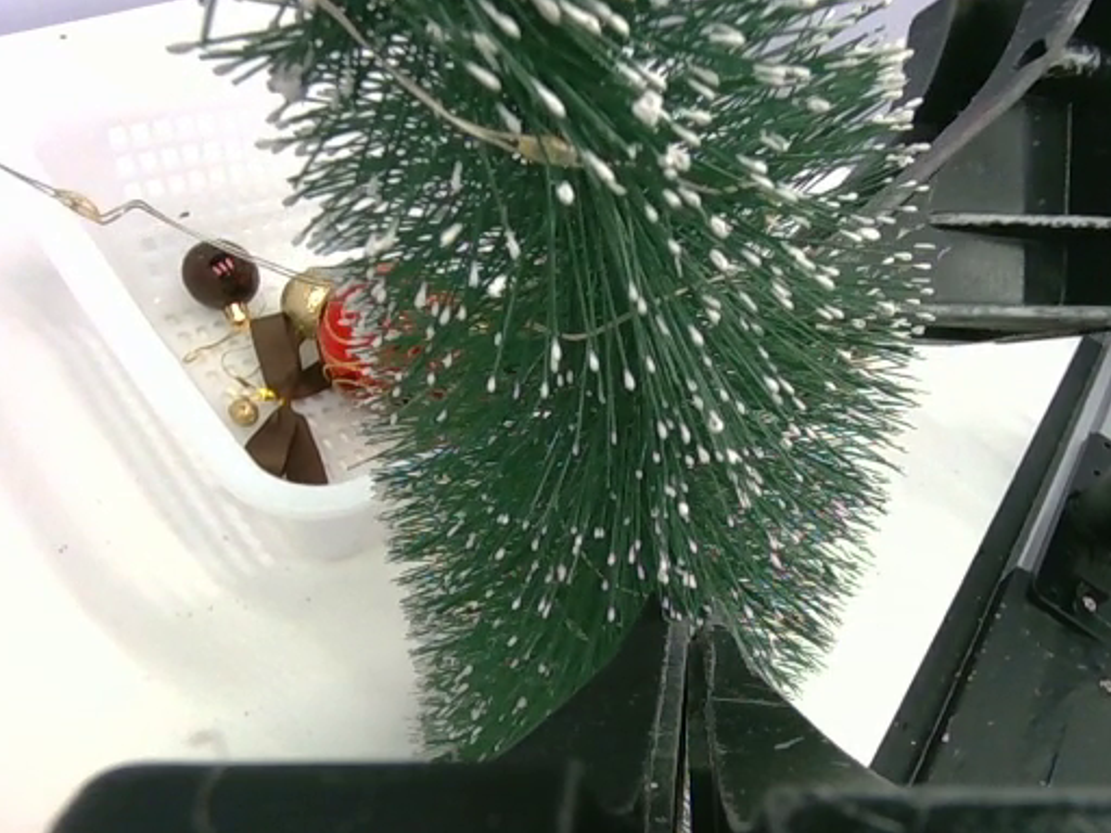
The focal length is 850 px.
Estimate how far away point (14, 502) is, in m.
0.373
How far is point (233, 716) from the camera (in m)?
0.352
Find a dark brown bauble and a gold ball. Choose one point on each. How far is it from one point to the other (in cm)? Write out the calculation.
Dark brown bauble: at (218, 276), depth: about 44.3 cm
Gold ball: at (309, 291), depth: about 44.8 cm
Offset in the image plane: about 4.7 cm
Depth offset = 44.8 - 44.3 = 0.5 cm
Total distance = sqrt(offset in the image plane^2 + depth offset^2) = sqrt(4.7^2 + 0.5^2) = 4.7 cm
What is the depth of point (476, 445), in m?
0.151
